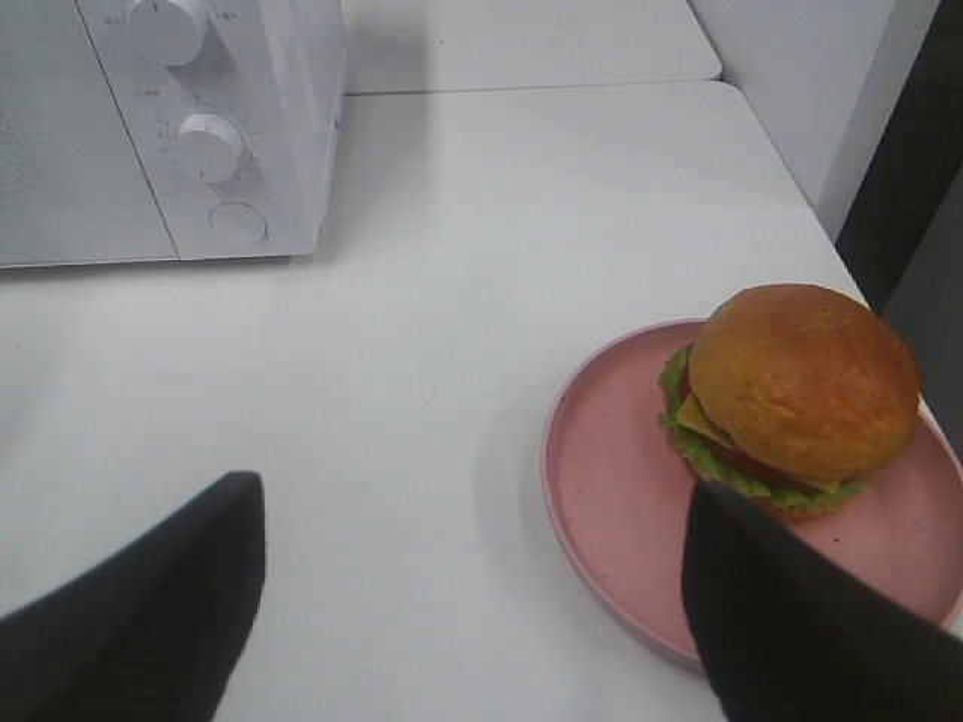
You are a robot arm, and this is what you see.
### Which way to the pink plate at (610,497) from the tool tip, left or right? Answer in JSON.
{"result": "right"}

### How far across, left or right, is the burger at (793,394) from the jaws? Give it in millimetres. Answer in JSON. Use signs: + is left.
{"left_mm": -143}

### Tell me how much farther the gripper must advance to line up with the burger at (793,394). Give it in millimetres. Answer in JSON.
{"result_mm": 200}

